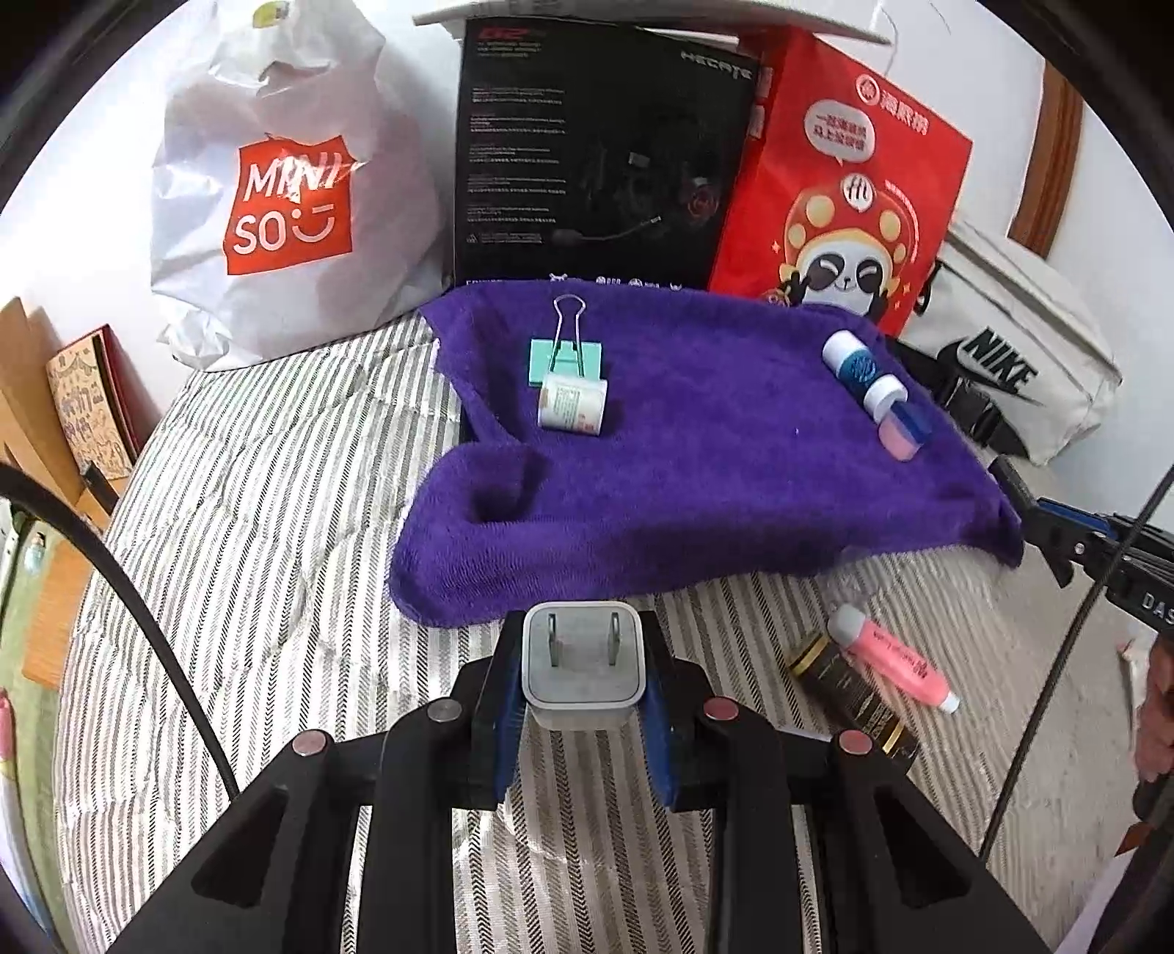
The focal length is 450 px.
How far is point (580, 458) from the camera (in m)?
0.221
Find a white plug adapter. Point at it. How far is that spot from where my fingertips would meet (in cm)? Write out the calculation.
Where the fingertips would meet: at (578, 626), depth ≈ 13.1 cm
White plug adapter: at (584, 665), depth ≈ 10.0 cm
Ahead = object depth − fingertip depth = 10.0 − 13.1 = -3.1 cm
Right of the fingertips ≈ 0.1 cm
Down from the fingertips ≈ 0.1 cm
Distance = √(ahead² + right² + down²) = √((-3.1)² + 0.1² + 0.1²) = 3.1 cm
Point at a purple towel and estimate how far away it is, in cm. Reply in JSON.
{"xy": [705, 470], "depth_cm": 22.5}
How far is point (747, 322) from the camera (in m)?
0.308
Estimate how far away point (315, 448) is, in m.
0.215
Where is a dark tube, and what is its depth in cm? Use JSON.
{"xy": [852, 690], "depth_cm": 15.0}
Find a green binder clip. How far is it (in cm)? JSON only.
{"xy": [566, 357], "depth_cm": 24.9}
